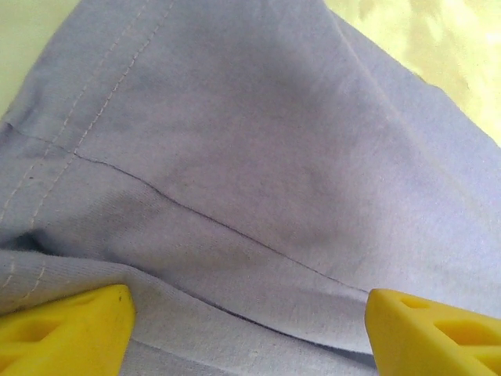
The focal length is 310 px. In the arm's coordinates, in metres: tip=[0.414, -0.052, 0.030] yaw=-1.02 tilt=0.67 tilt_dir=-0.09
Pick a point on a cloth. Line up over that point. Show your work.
Cloth: pixel (233, 160)
Going straight down, the gripper lands at: (232, 293)
Error right in the picture ≈ 0.000 m
Error up in the picture ≈ 0.046 m
Picture right, in the arm's axes = (cos(yaw), sin(yaw)) = (cos(-1.02), sin(-1.02)) = (0.523, -0.852)
Picture up, in the arm's axes = (-sin(yaw), cos(yaw)) = (0.852, 0.523)
Move = error right * picture right + error up * picture up = 0.000 * (0.523, -0.852) + 0.046 * (0.852, 0.523) = (0.039, 0.024) m
Goal = tip + move = (0.414, -0.052) + (0.039, 0.024) = (0.453, -0.028) m
Distance to move = sqrt(0.039^2 + 0.024^2) = 0.046 m
Lined up before the move (within 0.02 m)? 0.046 >= 0.02, so no
